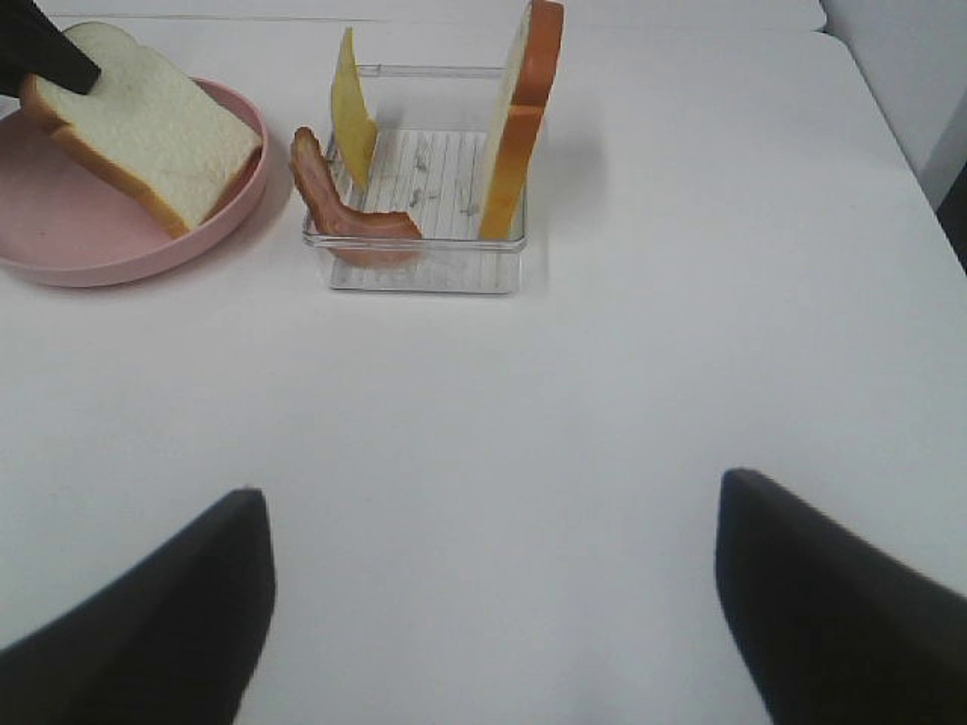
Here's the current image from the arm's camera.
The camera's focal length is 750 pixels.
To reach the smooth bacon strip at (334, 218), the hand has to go left.
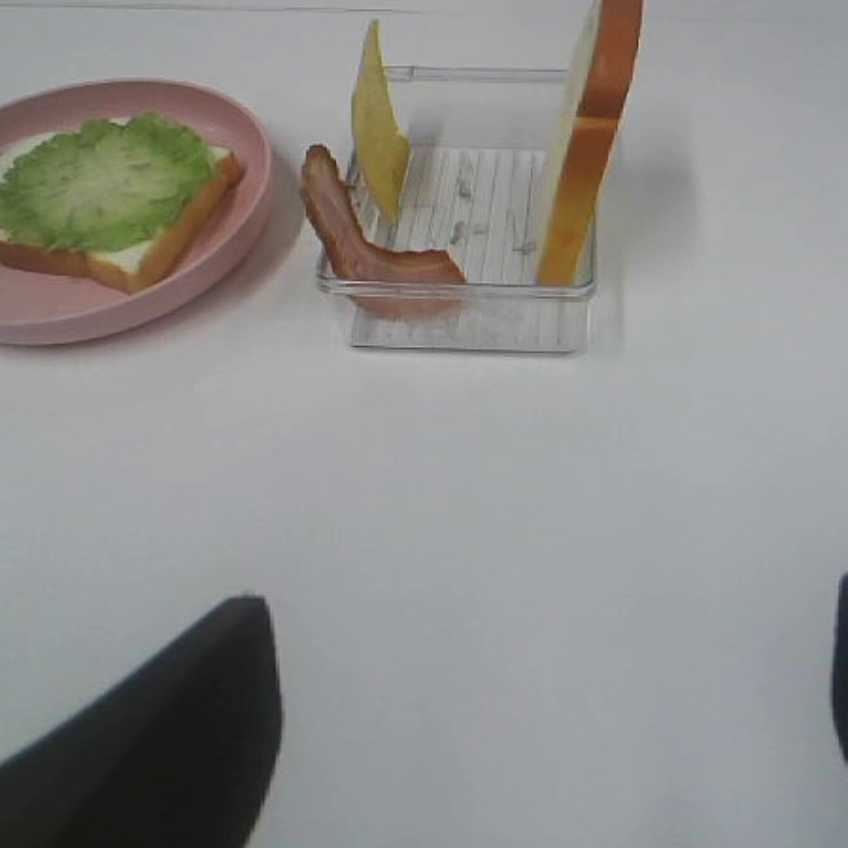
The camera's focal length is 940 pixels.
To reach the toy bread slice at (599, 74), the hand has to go right.
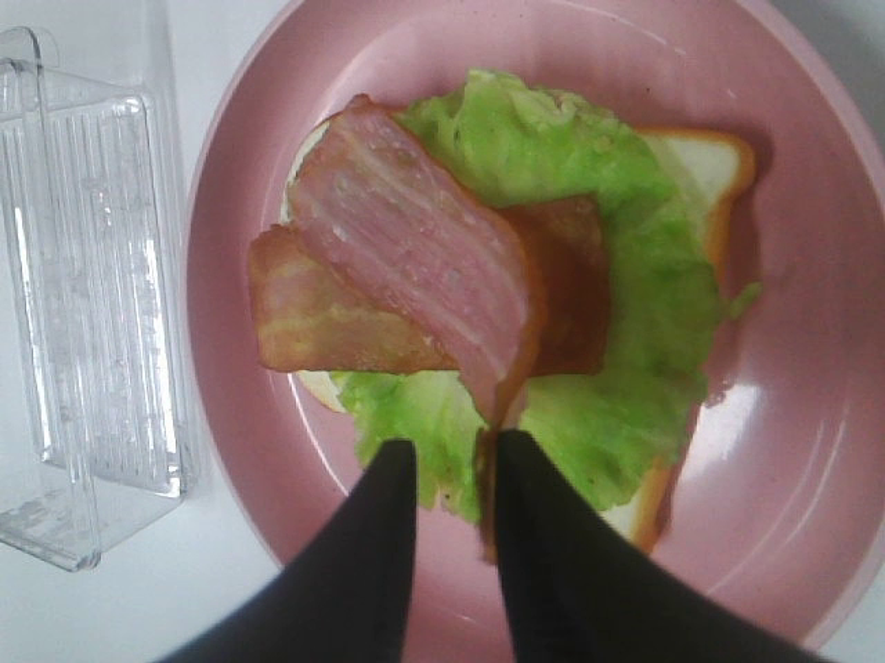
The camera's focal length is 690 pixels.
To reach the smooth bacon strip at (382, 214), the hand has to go left.
